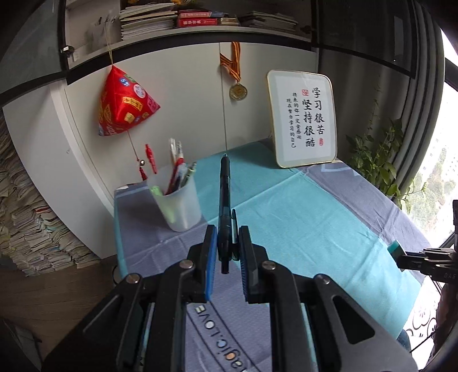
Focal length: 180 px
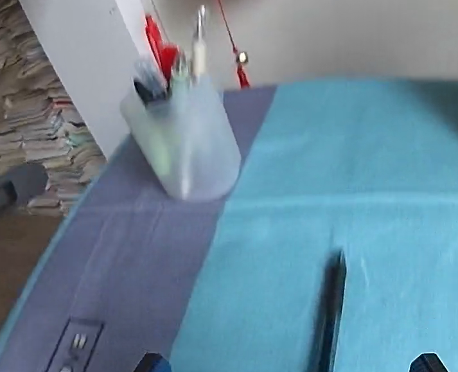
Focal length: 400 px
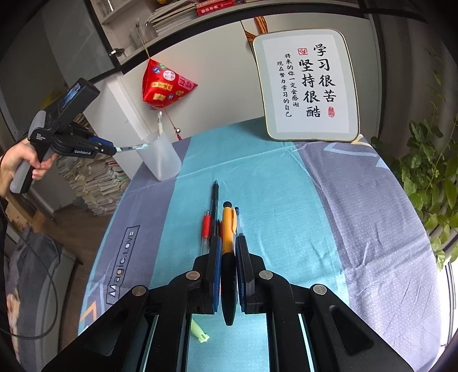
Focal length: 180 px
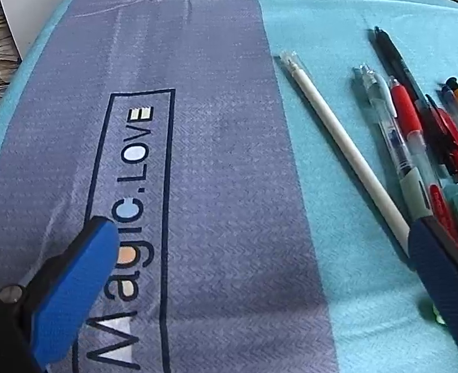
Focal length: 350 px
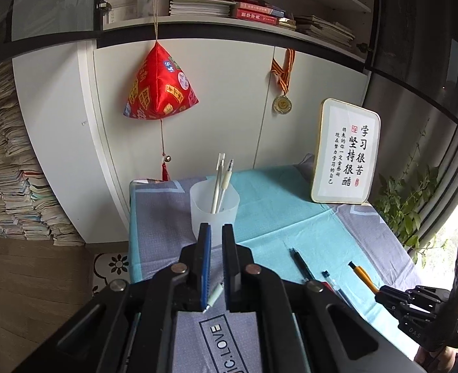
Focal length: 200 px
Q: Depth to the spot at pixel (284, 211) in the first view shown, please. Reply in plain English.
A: Close to 12.5 inches.
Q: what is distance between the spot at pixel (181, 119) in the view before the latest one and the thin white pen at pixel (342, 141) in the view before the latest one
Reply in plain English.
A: Around 3.4 inches, point to point.
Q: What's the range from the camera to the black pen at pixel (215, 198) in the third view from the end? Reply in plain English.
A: Maybe 11.2 inches.
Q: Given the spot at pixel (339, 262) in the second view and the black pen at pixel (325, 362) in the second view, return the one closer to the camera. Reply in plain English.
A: Should be the black pen at pixel (325, 362) in the second view.
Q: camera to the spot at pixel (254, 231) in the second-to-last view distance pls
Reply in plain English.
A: The camera is 5.9 inches from the spot at pixel (254, 231) in the second-to-last view.
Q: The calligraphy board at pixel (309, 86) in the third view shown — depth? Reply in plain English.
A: It's roughly 10.2 inches from the lens.
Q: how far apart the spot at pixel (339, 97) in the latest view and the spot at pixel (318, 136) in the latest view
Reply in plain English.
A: Around 17.9 inches.
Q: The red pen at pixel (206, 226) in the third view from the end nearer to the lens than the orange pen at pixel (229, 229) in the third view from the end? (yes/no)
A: no
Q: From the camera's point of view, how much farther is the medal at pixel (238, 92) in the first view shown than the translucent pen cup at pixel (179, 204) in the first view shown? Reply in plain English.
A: The gap is 12.6 inches.
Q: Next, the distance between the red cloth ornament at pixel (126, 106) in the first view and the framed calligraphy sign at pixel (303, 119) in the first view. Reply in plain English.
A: 16.7 inches
